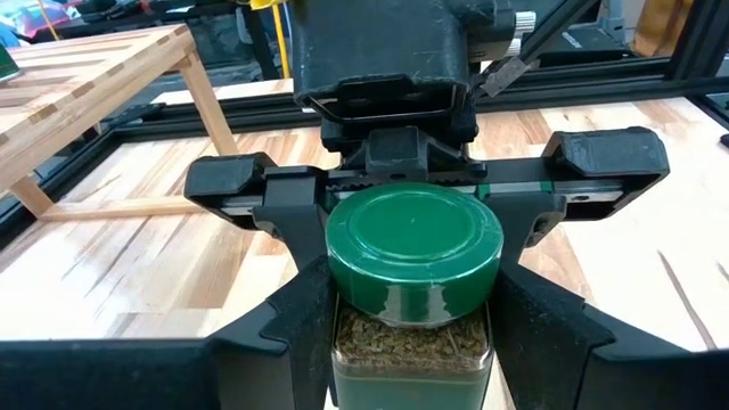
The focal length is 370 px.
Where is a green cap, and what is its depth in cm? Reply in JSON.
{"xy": [414, 232], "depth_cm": 9.0}
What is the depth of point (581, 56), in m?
0.469
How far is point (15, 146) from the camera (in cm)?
15.6
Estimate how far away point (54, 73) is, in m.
0.215
